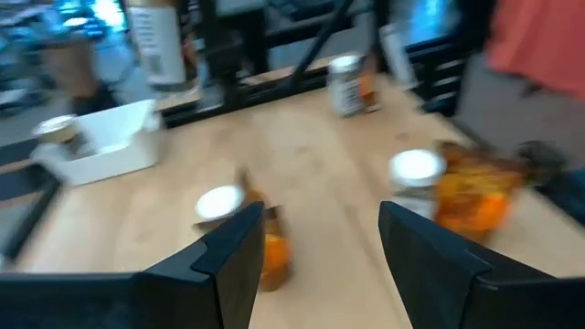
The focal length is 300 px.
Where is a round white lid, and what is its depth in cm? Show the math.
Position in the image: (417, 165)
Opposite edges: (389, 168), (443, 168)
Size in pixels = 443 - 389 = 54 px
Actual size ≈ 5.1 cm
Depth = focal length × actual size / size in pixels = 300 × 5.1 / 54 = 28.3 cm
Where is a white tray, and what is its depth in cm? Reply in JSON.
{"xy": [121, 152], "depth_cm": 53.0}
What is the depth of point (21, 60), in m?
3.580
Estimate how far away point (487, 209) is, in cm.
29.0
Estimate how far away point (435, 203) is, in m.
0.310
